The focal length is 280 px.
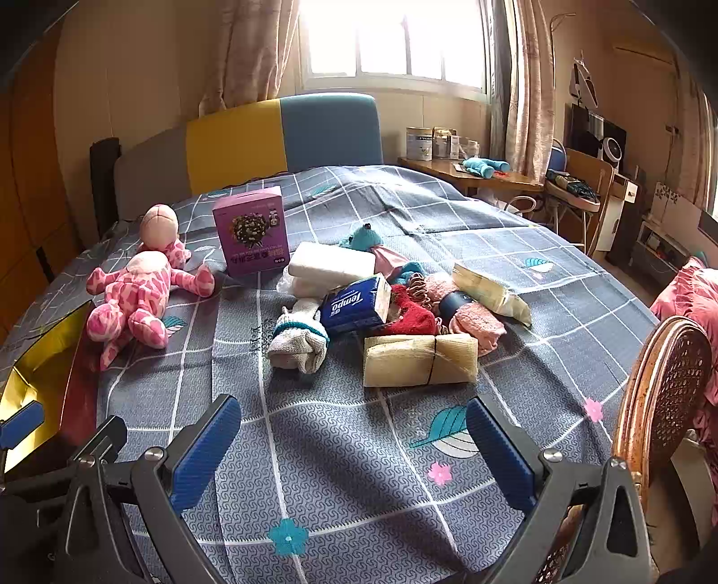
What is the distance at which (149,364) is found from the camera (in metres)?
0.260

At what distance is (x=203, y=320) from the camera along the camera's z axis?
0.326 m

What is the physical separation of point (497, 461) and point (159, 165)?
4.019ft

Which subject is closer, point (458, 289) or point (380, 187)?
point (458, 289)

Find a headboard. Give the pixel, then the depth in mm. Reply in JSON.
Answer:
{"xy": [278, 134], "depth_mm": 832}

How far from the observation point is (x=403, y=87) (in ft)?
3.422

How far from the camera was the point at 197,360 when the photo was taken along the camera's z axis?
0.271 metres

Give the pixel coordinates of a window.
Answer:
(395, 41)

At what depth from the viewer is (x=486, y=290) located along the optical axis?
27.4 cm

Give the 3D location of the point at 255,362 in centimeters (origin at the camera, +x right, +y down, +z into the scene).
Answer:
(-9.7, 4.9, 25.9)

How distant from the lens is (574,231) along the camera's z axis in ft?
4.585

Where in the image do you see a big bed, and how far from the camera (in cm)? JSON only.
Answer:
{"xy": [449, 216], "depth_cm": 55.2}

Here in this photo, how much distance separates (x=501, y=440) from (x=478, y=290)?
9.26 inches

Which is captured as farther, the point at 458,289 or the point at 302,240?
the point at 302,240

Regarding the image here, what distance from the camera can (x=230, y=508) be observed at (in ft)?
0.493

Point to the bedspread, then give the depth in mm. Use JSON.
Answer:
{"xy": [359, 449], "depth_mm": 182}

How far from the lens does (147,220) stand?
333 millimetres

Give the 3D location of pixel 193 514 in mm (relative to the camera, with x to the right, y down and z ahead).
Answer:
(-121, 152, 140)

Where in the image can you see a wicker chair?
[663,395]

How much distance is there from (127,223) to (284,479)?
1153mm

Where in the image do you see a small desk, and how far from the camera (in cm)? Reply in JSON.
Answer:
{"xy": [475, 175], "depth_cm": 88.6}

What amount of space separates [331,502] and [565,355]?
290 mm

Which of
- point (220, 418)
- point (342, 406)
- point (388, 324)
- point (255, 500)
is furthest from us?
point (388, 324)
